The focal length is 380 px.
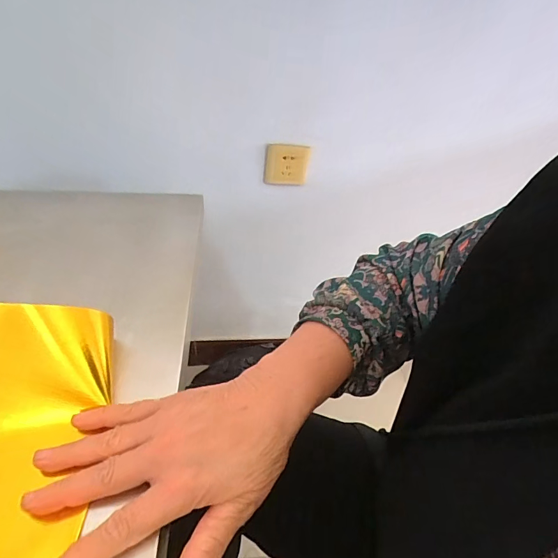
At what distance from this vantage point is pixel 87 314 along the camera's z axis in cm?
30.4

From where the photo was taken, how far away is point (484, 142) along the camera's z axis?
2.544 feet

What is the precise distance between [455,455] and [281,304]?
2.352 ft

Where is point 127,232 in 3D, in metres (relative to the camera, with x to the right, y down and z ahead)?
(-0.179, -0.055, 0.447)

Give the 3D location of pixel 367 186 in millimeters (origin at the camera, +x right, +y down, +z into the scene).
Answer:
(199, -208, 856)

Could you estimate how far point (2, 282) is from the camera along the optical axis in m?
0.386

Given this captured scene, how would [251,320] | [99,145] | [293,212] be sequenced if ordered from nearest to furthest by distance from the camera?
[99,145] → [293,212] → [251,320]

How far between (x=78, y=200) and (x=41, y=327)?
0.250 meters

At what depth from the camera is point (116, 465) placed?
246 mm

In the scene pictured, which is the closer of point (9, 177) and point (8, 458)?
point (8, 458)

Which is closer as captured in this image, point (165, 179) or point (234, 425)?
point (234, 425)

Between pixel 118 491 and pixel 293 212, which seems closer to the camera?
pixel 118 491

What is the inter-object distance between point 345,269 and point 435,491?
70.6 centimetres

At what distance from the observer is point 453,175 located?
851 millimetres

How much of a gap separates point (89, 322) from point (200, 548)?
0.182 m

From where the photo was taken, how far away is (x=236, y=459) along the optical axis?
0.789ft

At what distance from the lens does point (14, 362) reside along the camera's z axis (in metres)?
0.283

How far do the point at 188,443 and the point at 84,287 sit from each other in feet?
0.722

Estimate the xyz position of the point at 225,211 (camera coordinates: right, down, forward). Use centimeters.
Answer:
(-12.4, -15.8, 88.4)

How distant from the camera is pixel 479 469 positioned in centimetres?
39.6

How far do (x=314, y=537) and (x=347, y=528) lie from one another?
3.8 cm

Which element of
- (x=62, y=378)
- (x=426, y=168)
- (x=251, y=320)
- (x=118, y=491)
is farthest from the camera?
(x=251, y=320)

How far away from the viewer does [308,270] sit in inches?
41.13
